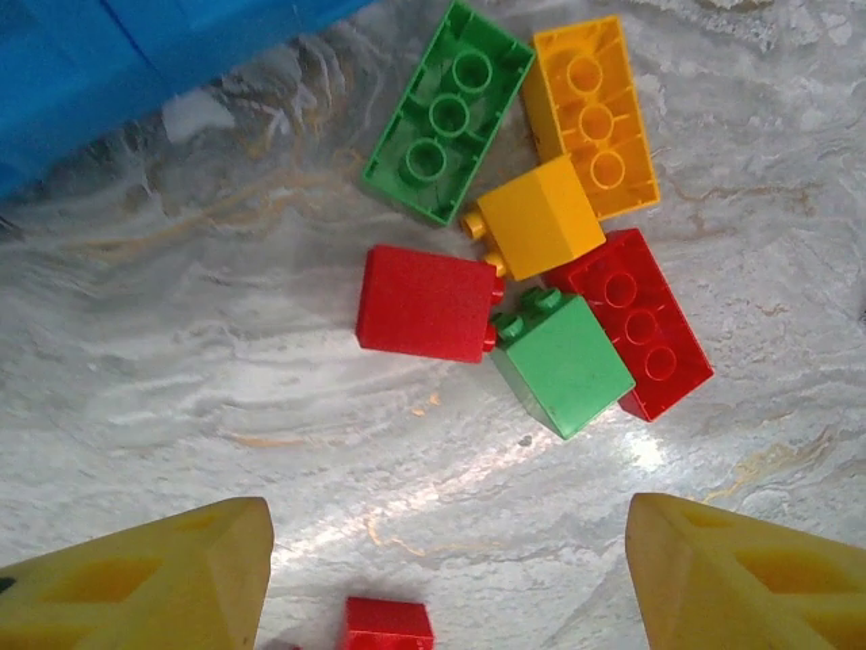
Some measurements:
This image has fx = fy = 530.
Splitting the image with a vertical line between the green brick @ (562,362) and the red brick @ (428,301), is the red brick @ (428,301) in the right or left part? left
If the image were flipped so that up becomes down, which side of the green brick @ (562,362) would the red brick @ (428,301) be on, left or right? left
